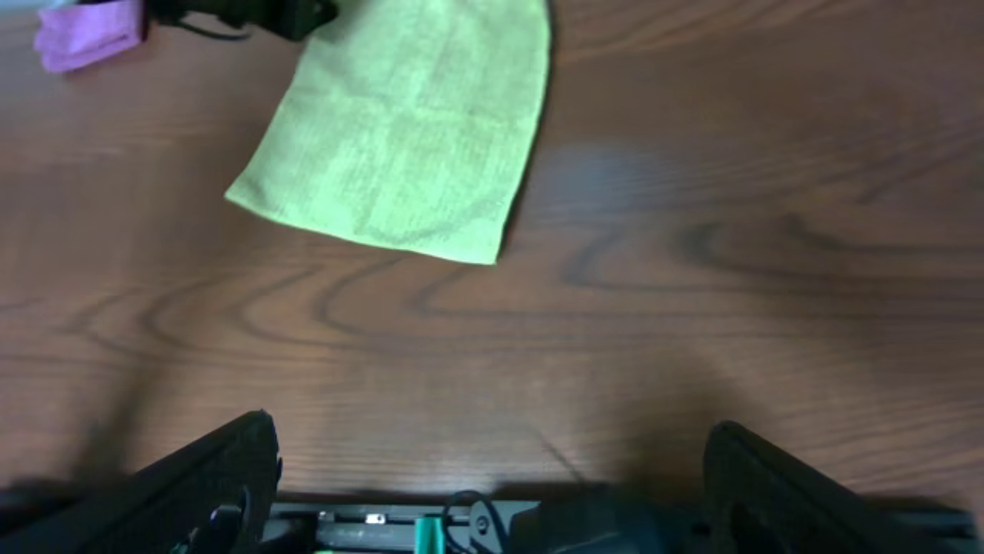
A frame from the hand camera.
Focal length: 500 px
Robot self-check: advance 40 inches in gripper direction; still short of the lime-green cloth seen at 388,163?
Options: No | Yes
No
Give me the side offset to the lime-green cloth seen at 388,163, measured from the fingertips.
Options: 4.0 inches left | 4.0 inches right
4.0 inches left
